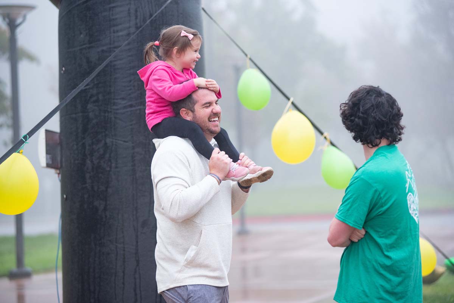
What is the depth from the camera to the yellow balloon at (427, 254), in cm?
931.2
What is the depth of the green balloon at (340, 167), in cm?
848.4
